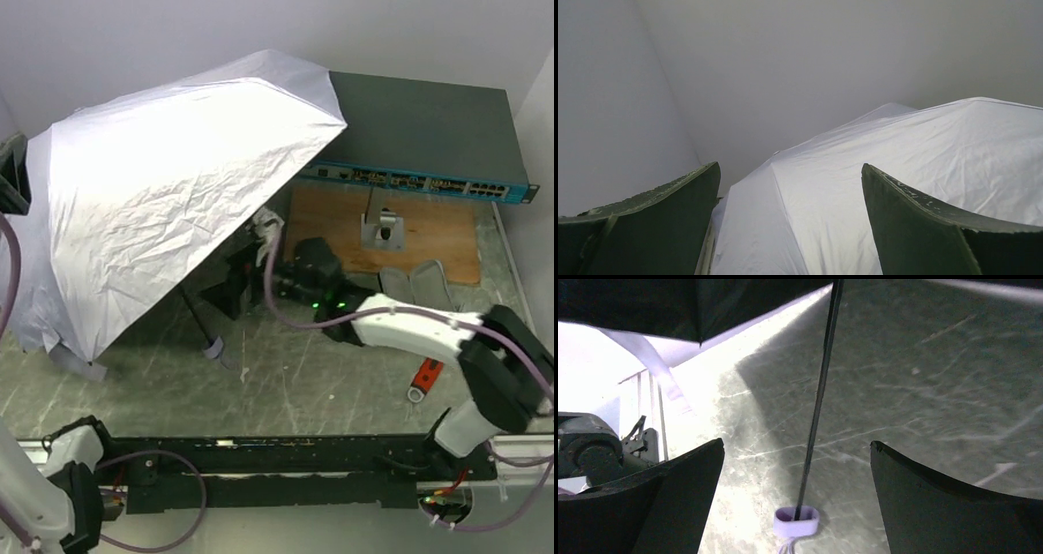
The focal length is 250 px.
Question: What distance separates point (625,87) from the camera?
Answer: It's 49.1 cm away.

Question: Range to point (665,111)?
Answer: About 64.2 cm from the camera.

Question: Please tell me the depth of point (610,232) as seen from the camera.
Answer: That's 6.3 cm.

